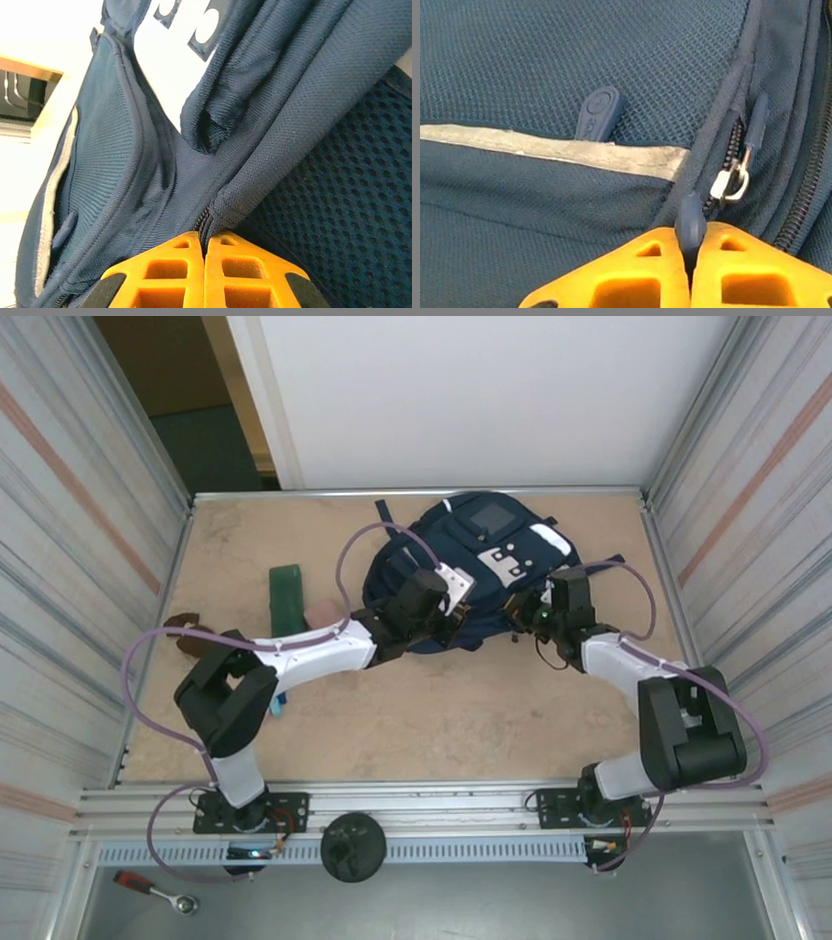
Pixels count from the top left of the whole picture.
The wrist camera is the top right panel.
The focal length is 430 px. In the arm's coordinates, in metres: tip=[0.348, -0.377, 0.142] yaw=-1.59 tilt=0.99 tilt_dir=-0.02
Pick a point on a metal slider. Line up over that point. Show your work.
Metal slider: at (731, 184)
Where the gripper would land: (695, 253)
Error right in the picture ≈ 0.011 m
Error up in the picture ≈ 0.023 m
Picture right, in the arm's axes = (cos(yaw), sin(yaw)) = (cos(-1.59), sin(-1.59)) = (-0.019, -1.000)
Picture up, in the arm's axes = (-sin(yaw), cos(yaw)) = (1.000, -0.019)
Move = error right × picture right + error up × picture up = 0.011 × (-0.019, -1.000) + 0.023 × (1.000, -0.019) = (0.023, -0.011) m
New position = tip + move = (0.348, -0.377) + (0.023, -0.011) = (0.371, -0.388) m
Distance to move = √(0.023² + (-0.011)²) = 0.025 m
Lined up already (within 0.02 m)? 0.025 ≥ 0.02, so no
